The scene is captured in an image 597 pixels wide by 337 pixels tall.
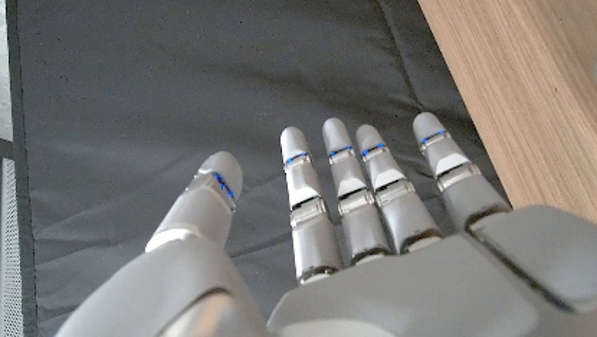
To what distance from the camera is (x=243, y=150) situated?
0.52m

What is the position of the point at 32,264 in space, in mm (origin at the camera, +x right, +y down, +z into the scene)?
(-499, 167, 626)

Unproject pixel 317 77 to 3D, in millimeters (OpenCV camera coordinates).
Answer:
(31, -129, 500)

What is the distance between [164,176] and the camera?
56.3 centimetres

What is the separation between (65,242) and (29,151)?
21.1 cm

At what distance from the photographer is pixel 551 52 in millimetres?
227

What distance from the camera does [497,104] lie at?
0.33 meters

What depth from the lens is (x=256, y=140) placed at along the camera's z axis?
0.52m

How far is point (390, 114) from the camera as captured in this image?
449 millimetres

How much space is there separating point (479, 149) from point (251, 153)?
328 mm

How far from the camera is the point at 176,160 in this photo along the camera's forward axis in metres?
0.56

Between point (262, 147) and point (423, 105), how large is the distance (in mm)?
245

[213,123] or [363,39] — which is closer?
[363,39]

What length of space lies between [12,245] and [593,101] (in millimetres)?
1690

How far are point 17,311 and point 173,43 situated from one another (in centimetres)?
119.9

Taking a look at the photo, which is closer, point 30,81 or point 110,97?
point 110,97

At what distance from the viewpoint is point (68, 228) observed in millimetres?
614

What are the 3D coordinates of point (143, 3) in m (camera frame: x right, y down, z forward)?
(-0.303, -0.297, 0.660)

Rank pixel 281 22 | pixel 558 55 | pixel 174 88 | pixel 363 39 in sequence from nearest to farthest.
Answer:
pixel 558 55
pixel 363 39
pixel 281 22
pixel 174 88

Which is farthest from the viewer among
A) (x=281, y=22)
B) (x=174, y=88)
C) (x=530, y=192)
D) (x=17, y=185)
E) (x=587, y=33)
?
(x=17, y=185)

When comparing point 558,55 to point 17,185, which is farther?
point 17,185

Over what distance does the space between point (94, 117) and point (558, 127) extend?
2.369 ft

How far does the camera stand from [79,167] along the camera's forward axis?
0.63 meters
